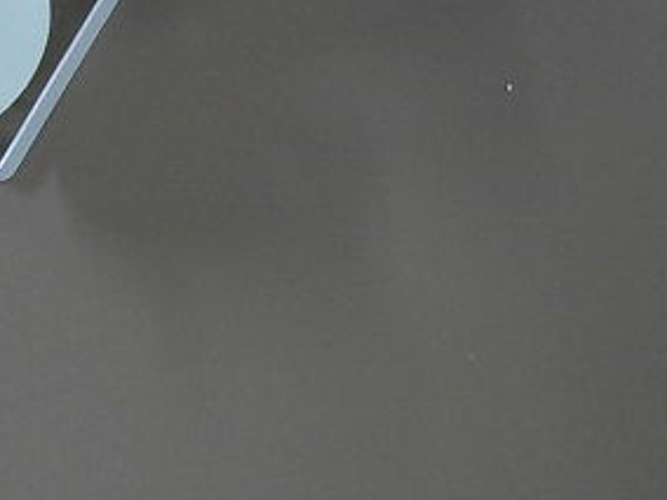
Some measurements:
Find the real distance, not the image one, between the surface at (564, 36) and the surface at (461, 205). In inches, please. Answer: approx. 2.8 in
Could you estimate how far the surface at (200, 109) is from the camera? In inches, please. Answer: approx. 15.7 in
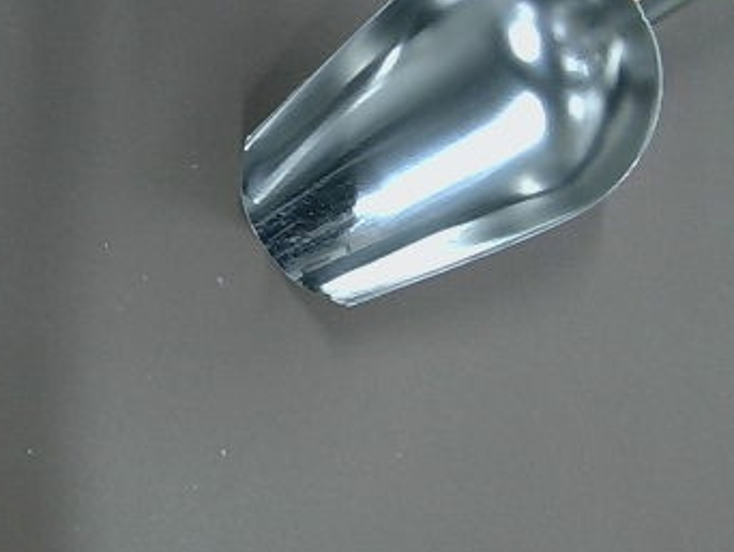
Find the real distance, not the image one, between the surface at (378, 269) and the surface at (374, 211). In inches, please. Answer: approx. 0.8 in
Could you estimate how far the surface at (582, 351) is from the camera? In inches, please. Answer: approx. 15.0 in
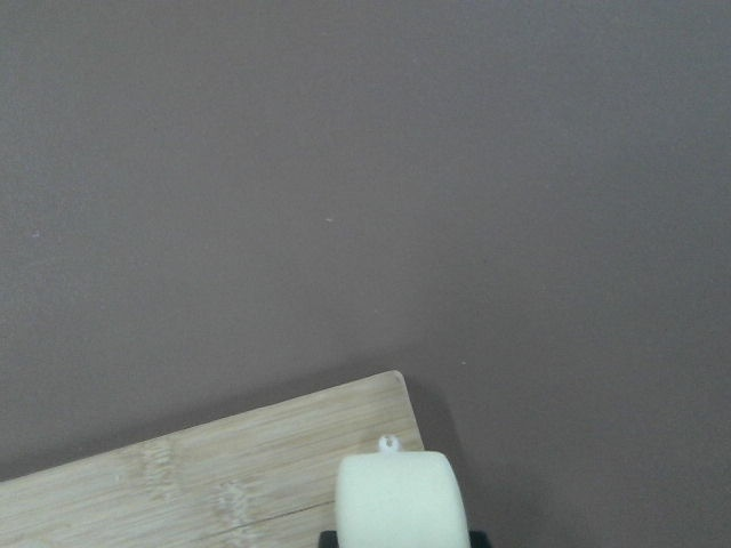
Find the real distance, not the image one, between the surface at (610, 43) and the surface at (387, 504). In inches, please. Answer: approx. 7.5 in
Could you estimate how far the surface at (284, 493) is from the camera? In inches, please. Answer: approx. 6.6 in
